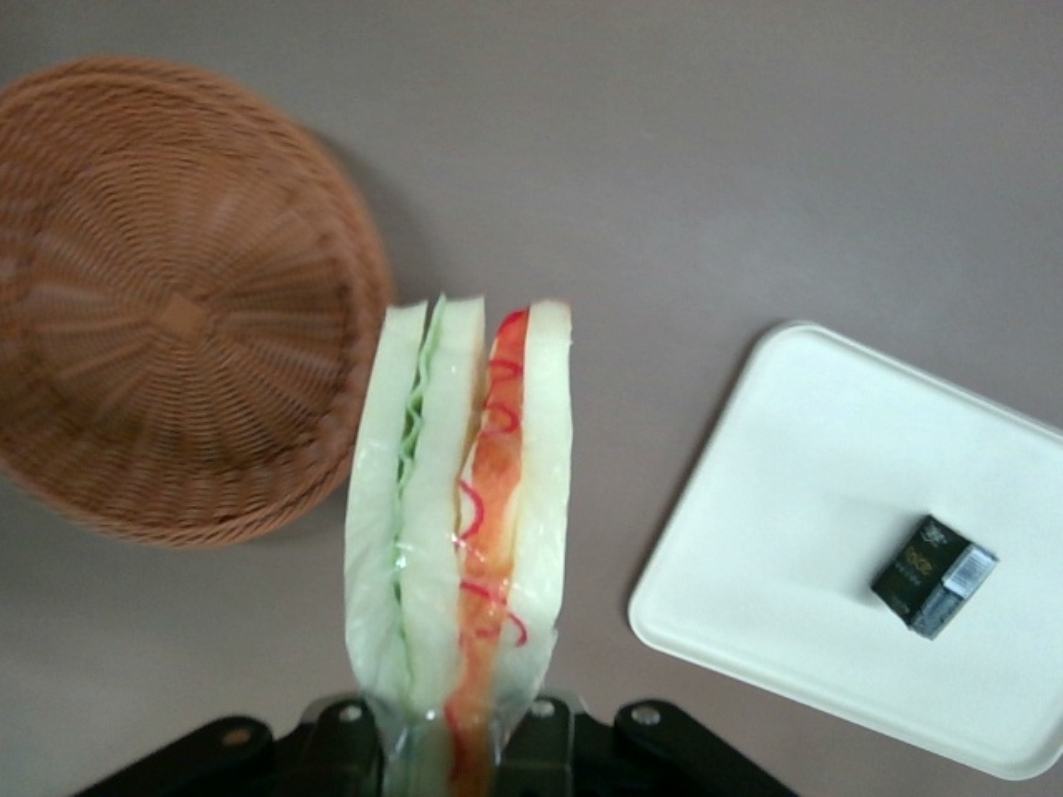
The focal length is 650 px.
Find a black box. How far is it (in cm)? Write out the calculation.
Pixel: (934, 575)
Opposite edges: (899, 615), (962, 539)
Span in pixels = √((962 − 899)² + (615 − 539)²) = 99 px
True span ≈ 7.0 cm
Depth = focal length × true span / span in pixels = 650 × 7.0 / 99 = 46.0 cm
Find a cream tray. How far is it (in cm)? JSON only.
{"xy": [798, 532], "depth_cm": 47.8}
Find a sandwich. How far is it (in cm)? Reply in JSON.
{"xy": [457, 500], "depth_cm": 12.3}
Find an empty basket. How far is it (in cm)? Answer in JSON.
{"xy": [168, 299], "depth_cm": 42.9}
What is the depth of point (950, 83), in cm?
41.3
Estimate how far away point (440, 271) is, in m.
0.438
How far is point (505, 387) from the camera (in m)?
0.134
